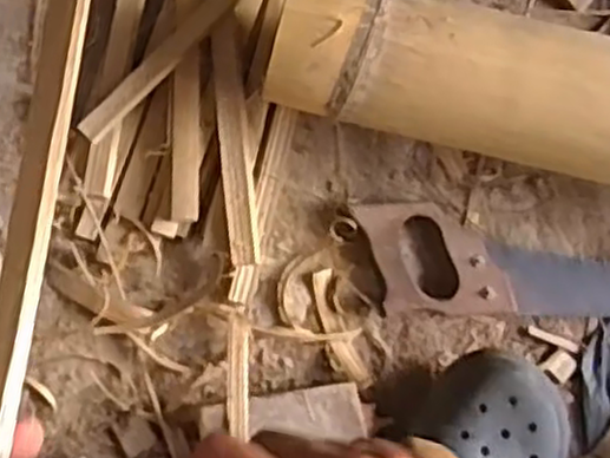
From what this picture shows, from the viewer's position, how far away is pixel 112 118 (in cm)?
71.7

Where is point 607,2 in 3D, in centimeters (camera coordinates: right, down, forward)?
(27.9, -21.2, 81.4)

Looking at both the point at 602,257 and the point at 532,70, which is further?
the point at 602,257

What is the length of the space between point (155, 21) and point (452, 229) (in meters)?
0.32

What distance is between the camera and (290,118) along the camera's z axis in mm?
766

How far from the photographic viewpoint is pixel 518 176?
79.2cm

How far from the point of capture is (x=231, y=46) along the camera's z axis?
0.74m

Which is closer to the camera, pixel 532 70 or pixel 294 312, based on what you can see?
pixel 532 70

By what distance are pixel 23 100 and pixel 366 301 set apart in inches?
13.80

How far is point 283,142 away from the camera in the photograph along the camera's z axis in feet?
2.50

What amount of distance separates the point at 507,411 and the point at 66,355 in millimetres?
357

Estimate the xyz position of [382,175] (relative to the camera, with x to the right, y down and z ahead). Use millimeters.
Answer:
(67, -49, 773)

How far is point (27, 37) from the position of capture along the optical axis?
751mm

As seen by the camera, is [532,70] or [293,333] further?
[293,333]

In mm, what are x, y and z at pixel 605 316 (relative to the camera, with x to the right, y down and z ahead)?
(255, 71, 793)

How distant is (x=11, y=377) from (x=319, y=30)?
418mm

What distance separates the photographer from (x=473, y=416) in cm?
71.3

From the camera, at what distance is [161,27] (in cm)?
76.7

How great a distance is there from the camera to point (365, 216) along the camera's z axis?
0.74 metres

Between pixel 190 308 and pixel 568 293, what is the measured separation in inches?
12.83

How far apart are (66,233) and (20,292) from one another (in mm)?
437
